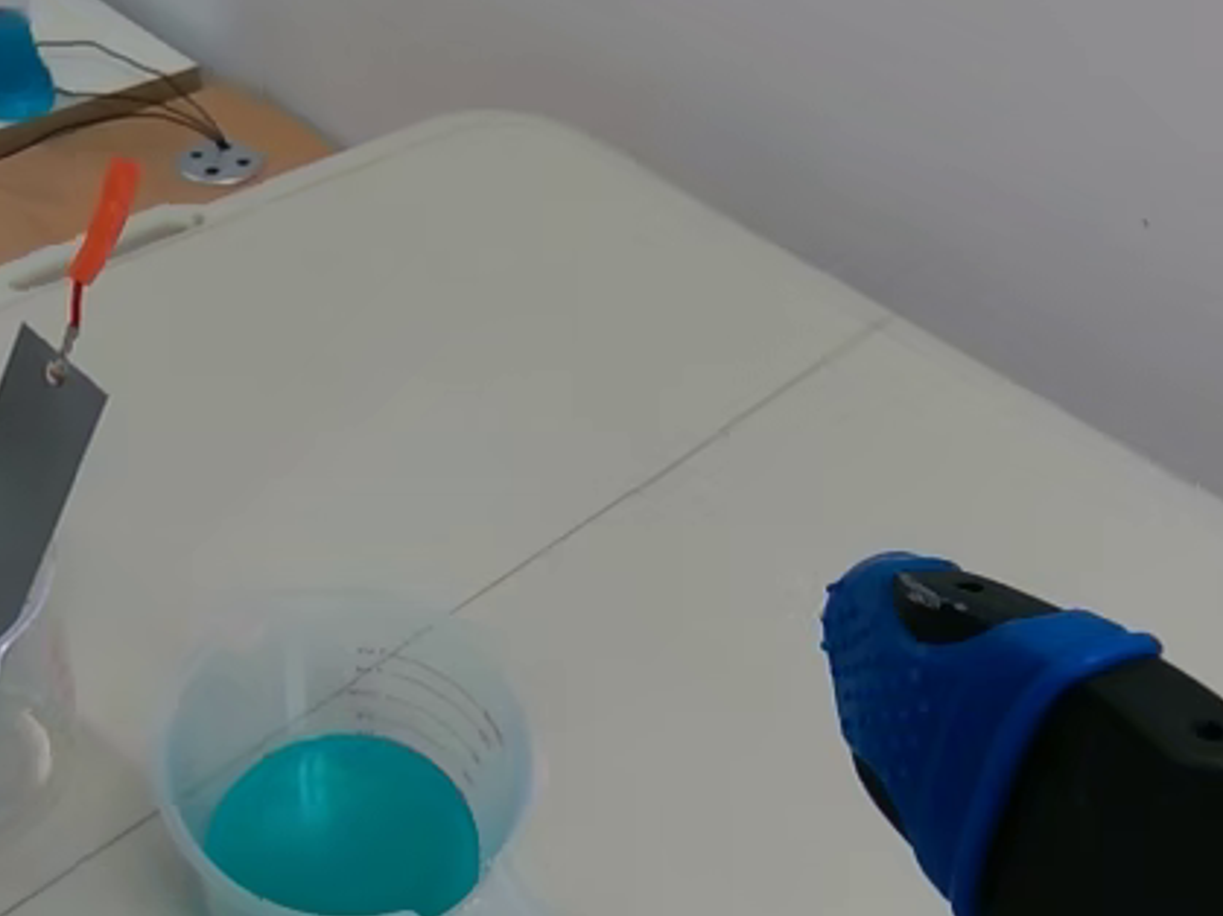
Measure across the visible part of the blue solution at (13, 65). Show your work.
True size ≈ 8.9 cm
Endpoints: (13, 10), (13, 121)
Size in the image = 121 - 10 = 111 px
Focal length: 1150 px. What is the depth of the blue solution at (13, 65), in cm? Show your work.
Distance from the camera = focal length * true size / size in the image = 1150 * 8.9 / 111 = 92.2 cm
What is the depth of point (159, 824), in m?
0.36
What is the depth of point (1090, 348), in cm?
64.3
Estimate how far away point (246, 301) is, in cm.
53.2
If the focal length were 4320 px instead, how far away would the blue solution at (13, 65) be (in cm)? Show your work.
Distance from the camera = focal length * true size / size in the image = 4320 * 8.9 / 111 = 346.4 cm
